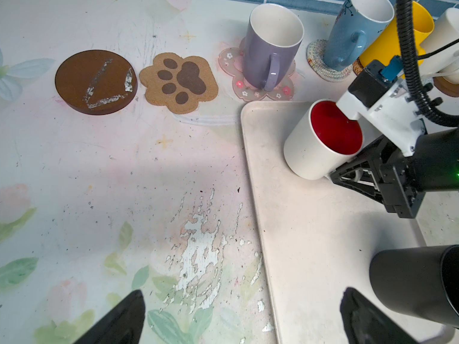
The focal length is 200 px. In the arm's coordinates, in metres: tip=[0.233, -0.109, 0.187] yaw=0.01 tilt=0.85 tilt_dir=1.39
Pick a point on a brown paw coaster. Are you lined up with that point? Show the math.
Brown paw coaster: pixel (178, 80)
Spot straight below the gripper: (210, 275)
Offset right in the image ≈ -0.066 m
Offset up in the image ≈ 0.281 m
Image right, in the arm's axes = (cos(yaw), sin(yaw)) = (cos(0.01), sin(0.01)) = (1.000, 0.010)
Image up, in the arm's axes = (-sin(yaw), cos(yaw)) = (-0.010, 1.000)
Move = offset right × image right + offset up × image up = -0.066 × (1.000, 0.010) + 0.281 × (-0.010, 1.000) = (-0.069, 0.280) m
New position = tip + move = (0.233, -0.109) + (-0.069, 0.280) = (0.164, 0.171) m
Length of the move = √((-0.069)² + 0.280²) = 0.288 m
Lined up (within 0.02 m)? 0.288 ≥ 0.02, so no
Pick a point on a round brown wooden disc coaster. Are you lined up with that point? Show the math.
Round brown wooden disc coaster: pixel (95, 79)
Spot straight below the gripper: (210, 275)
Offset right in the image ≈ -0.183 m
Offset up in the image ≈ 0.256 m
Image right, in the arm's axes = (cos(yaw), sin(yaw)) = (cos(0.01), sin(0.01)) = (1.000, 0.010)
Image up, in the arm's axes = (-sin(yaw), cos(yaw)) = (-0.010, 1.000)
Move = offset right × image right + offset up × image up = -0.183 × (1.000, 0.010) + 0.256 × (-0.010, 1.000) = (-0.186, 0.254) m
New position = tip + move = (0.233, -0.109) + (-0.186, 0.254) = (0.047, 0.145) m
Length of the move = √((-0.186)² + 0.254²) = 0.315 m
Lined up (within 0.02 m)? 0.315 ≥ 0.02, so no
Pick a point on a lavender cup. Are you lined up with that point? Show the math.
Lavender cup: pixel (274, 35)
Spot straight below the gripper: (210, 275)
Offset right in the image ≈ 0.091 m
Offset up in the image ≈ 0.361 m
Image right, in the arm's axes = (cos(yaw), sin(yaw)) = (cos(0.01), sin(0.01)) = (1.000, 0.010)
Image up, in the arm's axes = (-sin(yaw), cos(yaw)) = (-0.010, 1.000)
Move = offset right × image right + offset up × image up = 0.091 × (1.000, 0.010) + 0.361 × (-0.010, 1.000) = (0.087, 0.362) m
New position = tip + move = (0.233, -0.109) + (0.087, 0.362) = (0.320, 0.253) m
Length of the move = √(0.087² + 0.362²) = 0.372 m
Lined up (within 0.02 m)? 0.372 ≥ 0.02, so no
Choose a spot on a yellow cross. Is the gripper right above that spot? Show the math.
Yellow cross: pixel (164, 141)
Spot straight below the gripper: (210, 275)
Offset right in the image ≈ -0.076 m
Offset up in the image ≈ 0.174 m
Image right, in the arm's axes = (cos(yaw), sin(yaw)) = (cos(0.01), sin(0.01)) = (1.000, 0.010)
Image up, in the arm's axes = (-sin(yaw), cos(yaw)) = (-0.010, 1.000)
Move = offset right × image right + offset up × image up = -0.076 × (1.000, 0.010) + 0.174 × (-0.010, 1.000) = (-0.078, 0.173) m
New position = tip + move = (0.233, -0.109) + (-0.078, 0.173) = (0.155, 0.064) m
Length of the move = √((-0.078)² + 0.173²) = 0.190 m
Lined up (within 0.02 m)? 0.190 ≥ 0.02, so no
